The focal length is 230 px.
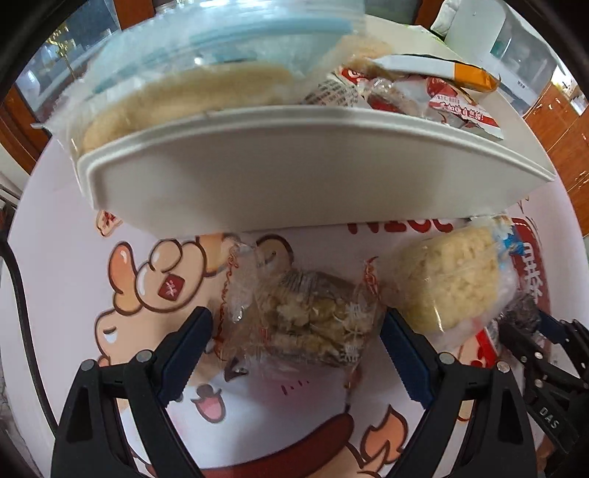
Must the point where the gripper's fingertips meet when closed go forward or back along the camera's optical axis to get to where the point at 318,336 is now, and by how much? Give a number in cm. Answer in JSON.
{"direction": "back", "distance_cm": 4.0}

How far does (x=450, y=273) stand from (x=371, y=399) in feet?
0.277

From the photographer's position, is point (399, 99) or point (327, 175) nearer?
point (327, 175)

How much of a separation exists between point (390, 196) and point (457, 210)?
70 mm

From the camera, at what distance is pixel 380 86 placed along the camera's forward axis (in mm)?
136

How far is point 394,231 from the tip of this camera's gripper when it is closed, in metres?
0.083

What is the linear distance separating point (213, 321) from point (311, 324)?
5.8 centimetres

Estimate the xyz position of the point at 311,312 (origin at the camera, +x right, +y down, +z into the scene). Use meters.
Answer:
(0.008, 0.026, 0.092)

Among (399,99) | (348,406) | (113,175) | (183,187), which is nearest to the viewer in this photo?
(113,175)

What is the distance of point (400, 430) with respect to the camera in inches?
3.78

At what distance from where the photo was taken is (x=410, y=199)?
0.363 feet

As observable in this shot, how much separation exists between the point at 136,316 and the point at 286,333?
0.318ft

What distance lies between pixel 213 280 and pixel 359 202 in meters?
0.091

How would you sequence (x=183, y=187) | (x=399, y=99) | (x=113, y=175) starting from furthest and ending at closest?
1. (x=399, y=99)
2. (x=183, y=187)
3. (x=113, y=175)

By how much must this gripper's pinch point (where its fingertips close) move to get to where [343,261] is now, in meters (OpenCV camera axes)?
(0.030, -0.027, 0.002)

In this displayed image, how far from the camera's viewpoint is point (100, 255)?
0.124 meters

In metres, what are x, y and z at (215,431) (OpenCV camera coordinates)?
(-0.045, 0.105, 0.093)

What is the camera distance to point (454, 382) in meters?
0.052

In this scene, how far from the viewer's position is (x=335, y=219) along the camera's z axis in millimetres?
130

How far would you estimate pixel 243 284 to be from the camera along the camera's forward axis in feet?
0.407

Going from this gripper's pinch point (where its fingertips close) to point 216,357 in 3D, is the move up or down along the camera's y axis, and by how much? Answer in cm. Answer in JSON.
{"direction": "down", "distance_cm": 2.4}

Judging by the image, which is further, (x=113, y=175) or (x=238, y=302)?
(x=238, y=302)

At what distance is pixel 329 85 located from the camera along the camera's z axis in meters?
0.124

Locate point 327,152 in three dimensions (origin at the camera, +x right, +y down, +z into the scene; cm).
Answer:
(1.1, -3.2, 7.0)

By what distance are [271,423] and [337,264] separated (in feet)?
0.332

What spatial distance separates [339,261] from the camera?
0.432 feet

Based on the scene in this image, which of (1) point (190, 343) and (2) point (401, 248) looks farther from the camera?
(2) point (401, 248)
